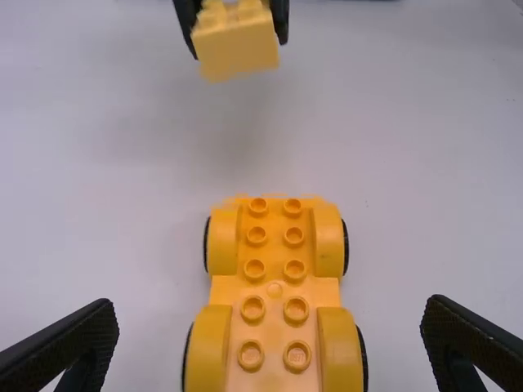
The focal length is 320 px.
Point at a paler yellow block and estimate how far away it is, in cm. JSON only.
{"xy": [233, 36], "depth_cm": 12.0}
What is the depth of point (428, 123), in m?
0.23
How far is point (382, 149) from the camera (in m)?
0.21
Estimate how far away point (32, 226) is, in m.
0.17
